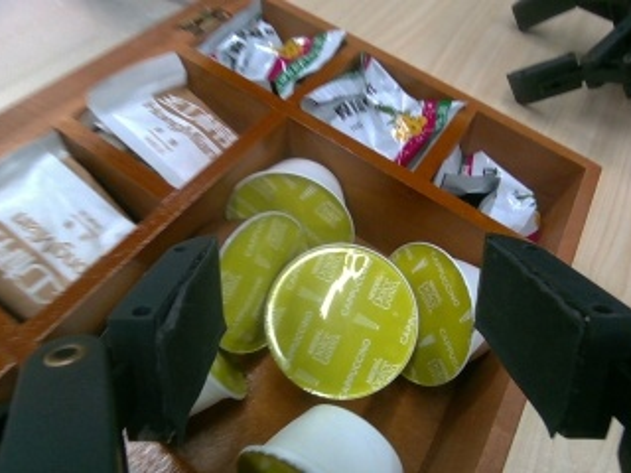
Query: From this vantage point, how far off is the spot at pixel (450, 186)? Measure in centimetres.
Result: 17.3 centimetres
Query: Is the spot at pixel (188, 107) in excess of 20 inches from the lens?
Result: no
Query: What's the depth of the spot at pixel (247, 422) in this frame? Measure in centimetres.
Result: 15.8 centimetres
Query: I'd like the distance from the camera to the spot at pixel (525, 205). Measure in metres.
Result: 0.194 metres
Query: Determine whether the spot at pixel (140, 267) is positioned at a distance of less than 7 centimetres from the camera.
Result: no
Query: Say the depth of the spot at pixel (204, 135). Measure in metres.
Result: 0.182 metres
